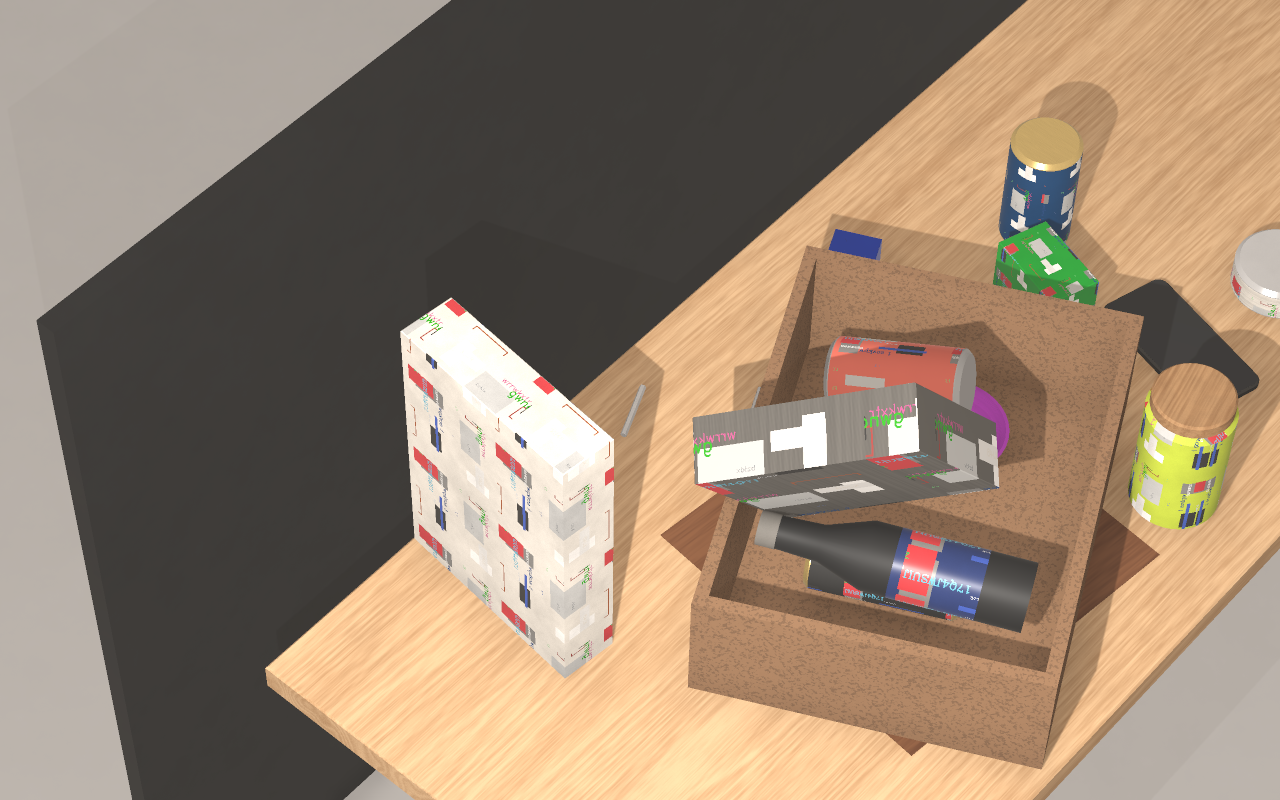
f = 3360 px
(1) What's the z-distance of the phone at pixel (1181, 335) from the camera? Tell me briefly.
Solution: The phone at pixel (1181, 335) sits about 304 cm away.
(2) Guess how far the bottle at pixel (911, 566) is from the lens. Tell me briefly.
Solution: The depth is 275 cm.
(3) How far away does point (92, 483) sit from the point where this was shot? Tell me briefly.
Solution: Somewhere near 282 cm.
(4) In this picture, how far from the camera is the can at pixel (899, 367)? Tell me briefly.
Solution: 290 cm, roughly.
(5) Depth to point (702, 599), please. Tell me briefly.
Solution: 271 cm or so.
